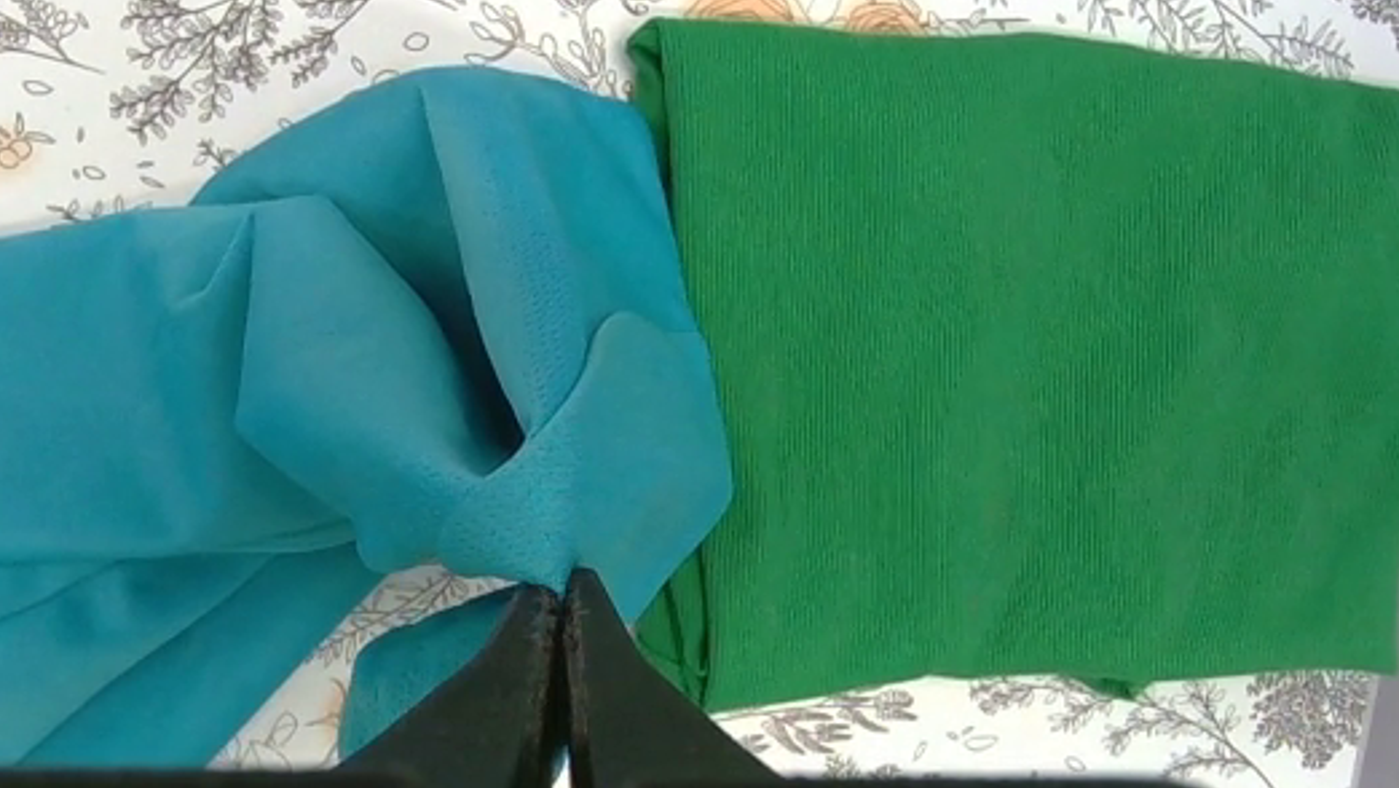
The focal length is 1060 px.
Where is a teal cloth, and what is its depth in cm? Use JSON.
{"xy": [54, 486], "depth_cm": 24.6}
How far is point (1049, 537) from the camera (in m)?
0.308
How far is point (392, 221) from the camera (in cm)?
23.2
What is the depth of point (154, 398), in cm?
24.4
